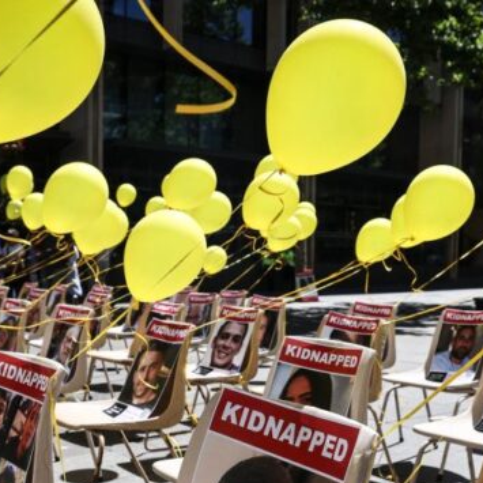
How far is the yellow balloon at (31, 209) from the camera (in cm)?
673.8
